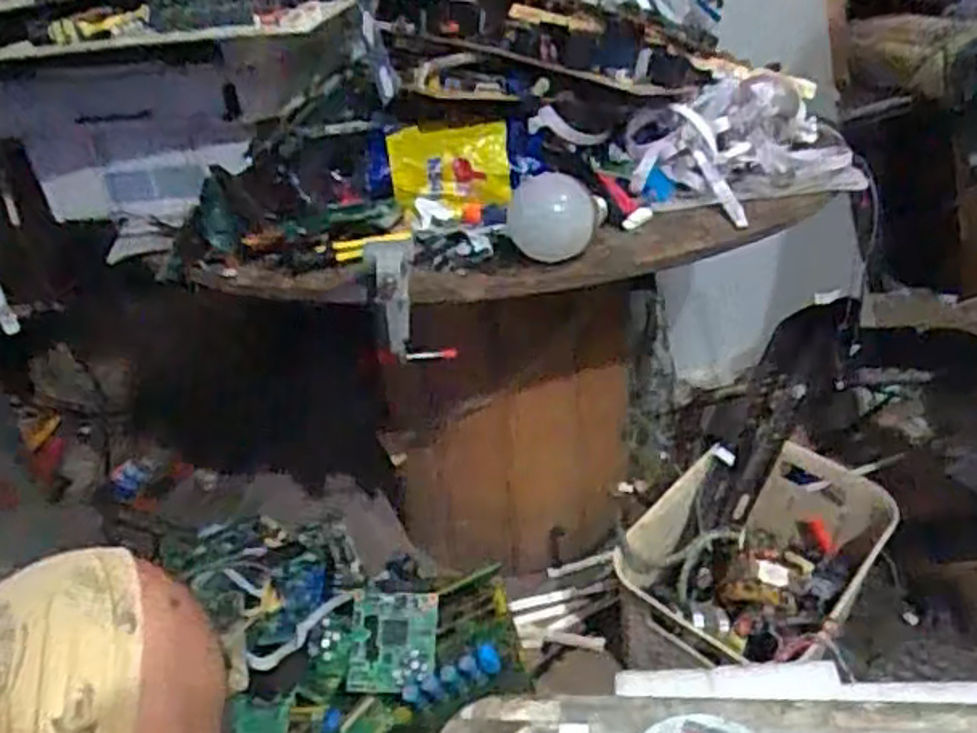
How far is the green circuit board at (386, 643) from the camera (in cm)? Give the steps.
Endpoints: (392, 592), (392, 694)
Actual size: about 10.0 cm
Apparent size = 694 - 592 = 102 px
Focal length: about 900 px
Distance = focal length * actual size / apparent size = 900 * 10.0 / 102 = 88.2 cm
